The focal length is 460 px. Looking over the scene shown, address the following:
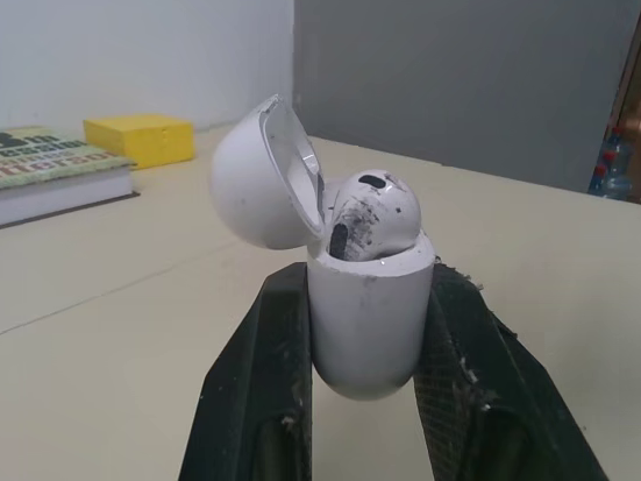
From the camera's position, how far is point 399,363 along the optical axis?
73mm

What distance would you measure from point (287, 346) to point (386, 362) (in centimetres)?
1.8

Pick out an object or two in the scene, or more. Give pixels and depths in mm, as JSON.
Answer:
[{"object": "small white plastic earbud case", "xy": [369, 315], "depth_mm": 68}]

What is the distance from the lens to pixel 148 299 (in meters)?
0.290

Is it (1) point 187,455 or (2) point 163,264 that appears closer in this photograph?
(1) point 187,455

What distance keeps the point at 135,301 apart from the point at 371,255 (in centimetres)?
25.6

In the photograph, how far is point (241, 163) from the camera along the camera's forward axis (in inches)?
2.66

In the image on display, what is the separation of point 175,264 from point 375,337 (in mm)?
290

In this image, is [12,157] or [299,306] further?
[12,157]

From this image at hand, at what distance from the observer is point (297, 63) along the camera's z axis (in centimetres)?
91.9

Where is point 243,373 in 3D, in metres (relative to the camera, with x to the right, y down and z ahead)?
(-0.011, 0.018, 0.063)

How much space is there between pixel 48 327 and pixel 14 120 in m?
0.463

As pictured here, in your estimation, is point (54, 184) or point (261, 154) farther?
point (54, 184)

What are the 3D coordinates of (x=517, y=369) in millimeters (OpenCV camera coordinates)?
(27, 18, 62)

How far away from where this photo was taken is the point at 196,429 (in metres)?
0.060

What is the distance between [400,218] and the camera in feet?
0.223

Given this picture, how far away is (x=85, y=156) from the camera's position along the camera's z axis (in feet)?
1.608

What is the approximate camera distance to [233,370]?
63mm
